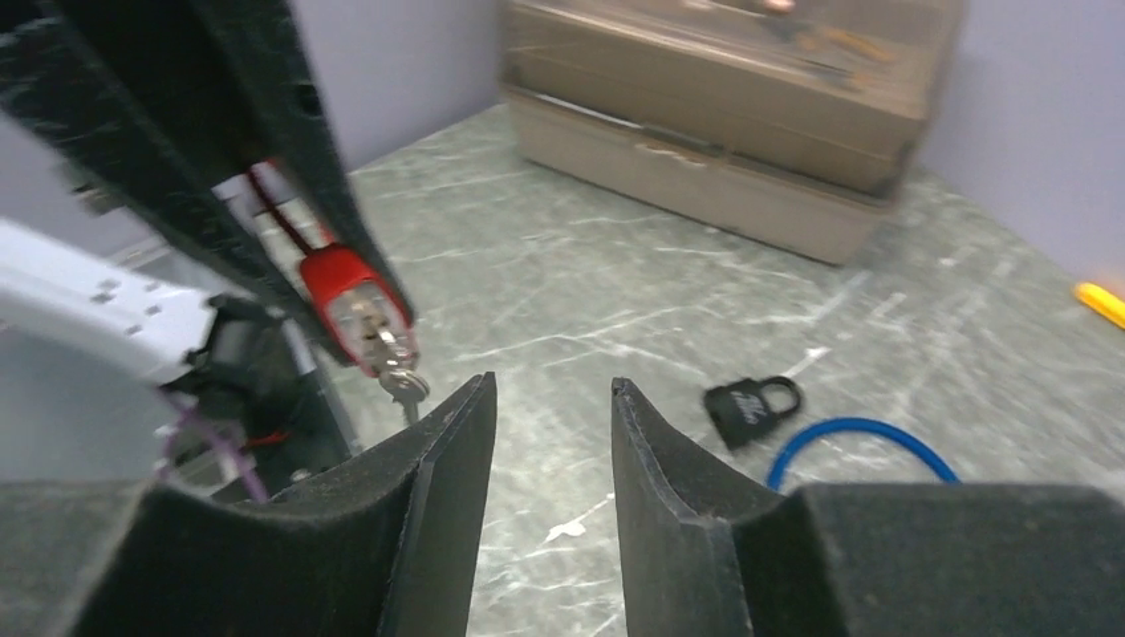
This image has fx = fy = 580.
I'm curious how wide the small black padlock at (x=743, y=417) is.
5.4 centimeters
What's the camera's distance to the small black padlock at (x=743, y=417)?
51.2 centimeters
